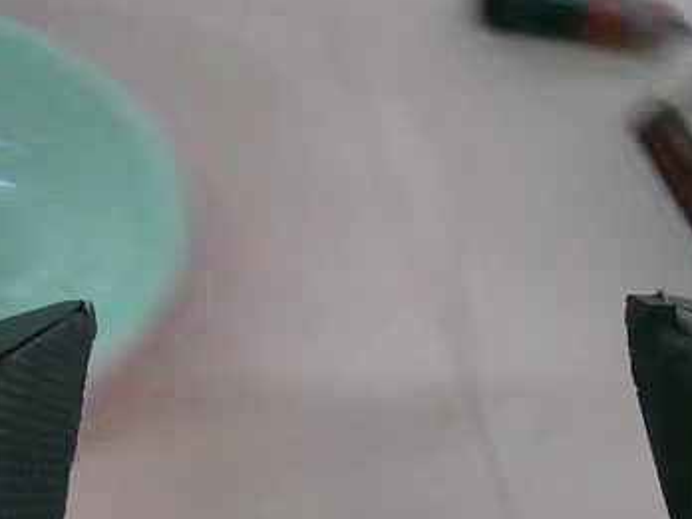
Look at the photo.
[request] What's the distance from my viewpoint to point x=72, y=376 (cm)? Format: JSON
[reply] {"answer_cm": 9.3}
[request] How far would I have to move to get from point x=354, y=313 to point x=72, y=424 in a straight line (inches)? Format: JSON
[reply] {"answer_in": 8.7}
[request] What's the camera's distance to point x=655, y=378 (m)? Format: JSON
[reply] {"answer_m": 0.097}
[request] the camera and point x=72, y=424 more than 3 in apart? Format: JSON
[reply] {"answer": true}
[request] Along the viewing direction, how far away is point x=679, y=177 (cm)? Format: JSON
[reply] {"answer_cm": 46.4}
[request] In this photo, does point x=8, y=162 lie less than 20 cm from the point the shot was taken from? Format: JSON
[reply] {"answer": false}
